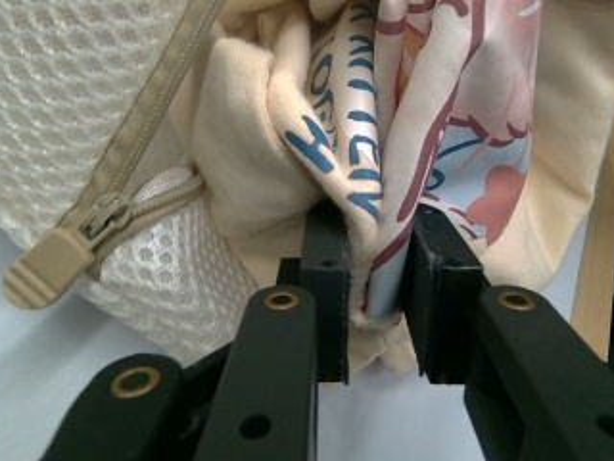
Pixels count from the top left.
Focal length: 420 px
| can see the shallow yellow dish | 0 |
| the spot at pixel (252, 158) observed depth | 9 centimeters |
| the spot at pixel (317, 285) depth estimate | 7 centimeters |
